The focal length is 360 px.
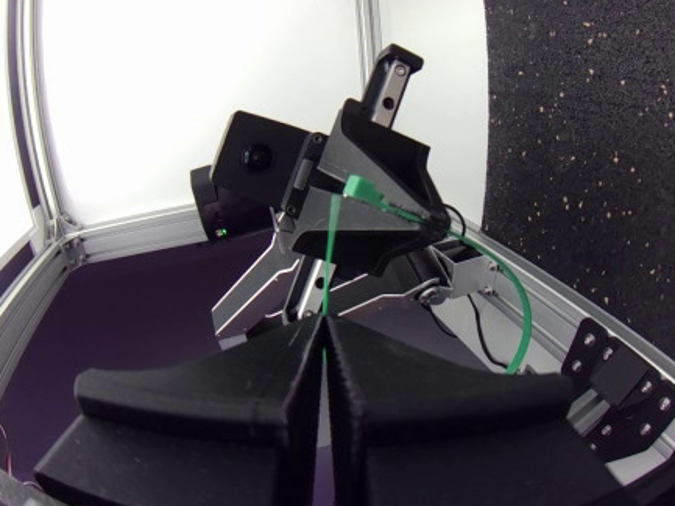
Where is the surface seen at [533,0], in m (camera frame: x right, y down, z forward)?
(0.225, -0.278, 0.277)

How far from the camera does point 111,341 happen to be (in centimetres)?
123.3

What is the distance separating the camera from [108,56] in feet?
1.73

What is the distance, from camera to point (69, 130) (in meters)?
0.56

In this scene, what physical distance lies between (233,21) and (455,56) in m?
0.45

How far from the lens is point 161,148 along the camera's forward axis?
651 mm

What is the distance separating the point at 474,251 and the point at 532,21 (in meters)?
0.32

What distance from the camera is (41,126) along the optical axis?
0.51 metres

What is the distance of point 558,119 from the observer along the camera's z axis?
12.33 inches

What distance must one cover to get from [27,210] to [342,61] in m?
0.75

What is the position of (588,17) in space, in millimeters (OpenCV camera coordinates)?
(251, -224, 223)

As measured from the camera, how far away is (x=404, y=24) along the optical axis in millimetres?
557

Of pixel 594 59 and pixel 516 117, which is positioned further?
pixel 516 117

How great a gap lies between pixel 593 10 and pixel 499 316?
44.2 centimetres

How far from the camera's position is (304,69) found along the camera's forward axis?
676 mm

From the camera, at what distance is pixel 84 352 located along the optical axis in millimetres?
1149

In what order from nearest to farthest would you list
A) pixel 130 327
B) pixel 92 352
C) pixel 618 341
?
pixel 618 341
pixel 92 352
pixel 130 327

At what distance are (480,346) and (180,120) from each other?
2.375ft

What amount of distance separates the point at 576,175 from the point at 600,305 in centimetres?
14.6

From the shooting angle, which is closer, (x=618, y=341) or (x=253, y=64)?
(x=618, y=341)

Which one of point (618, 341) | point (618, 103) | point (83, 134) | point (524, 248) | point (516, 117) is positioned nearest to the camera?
point (618, 103)

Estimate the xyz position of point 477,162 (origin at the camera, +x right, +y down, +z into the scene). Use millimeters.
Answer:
(211, -133, 491)

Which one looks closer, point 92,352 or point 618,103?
point 618,103
